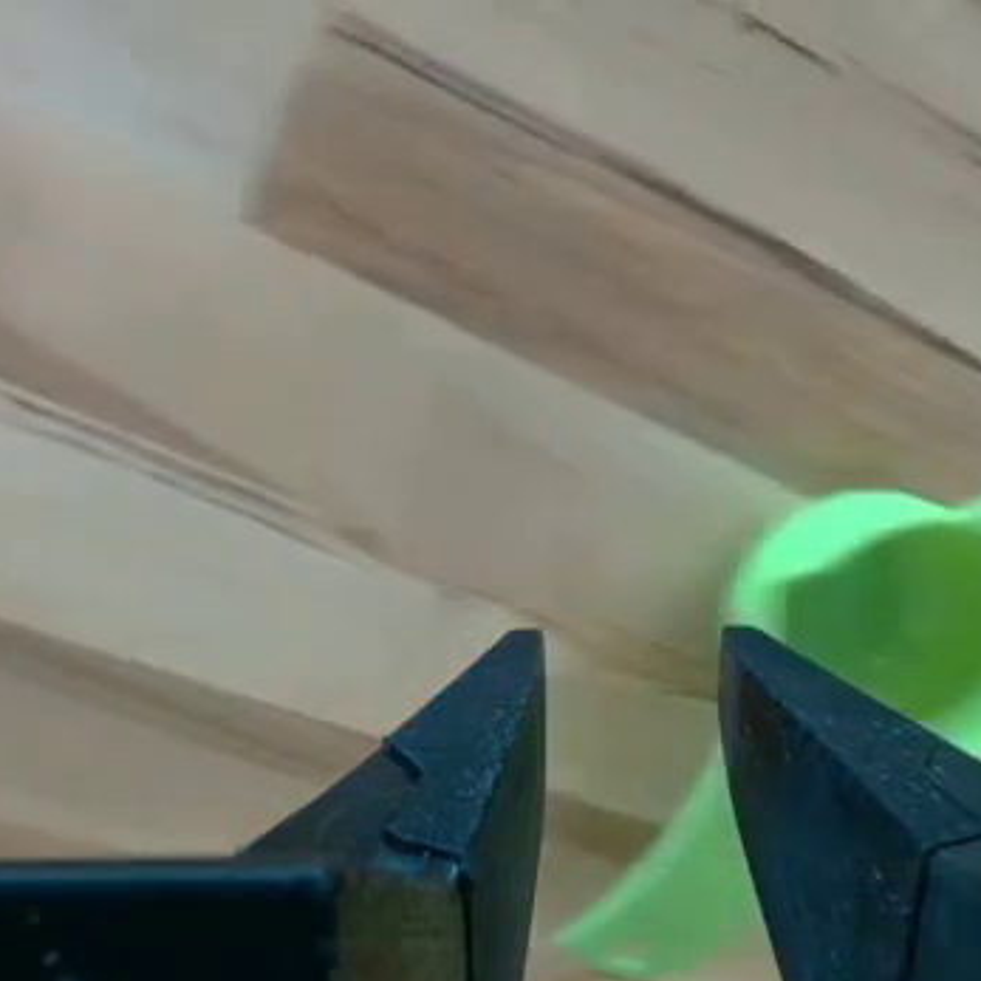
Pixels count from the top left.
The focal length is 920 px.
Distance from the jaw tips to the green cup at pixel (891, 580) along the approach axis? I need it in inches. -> About 3.1 in along the axis.
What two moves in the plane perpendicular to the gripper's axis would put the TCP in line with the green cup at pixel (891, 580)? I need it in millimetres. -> It's 60 mm to the right and 26 mm down.
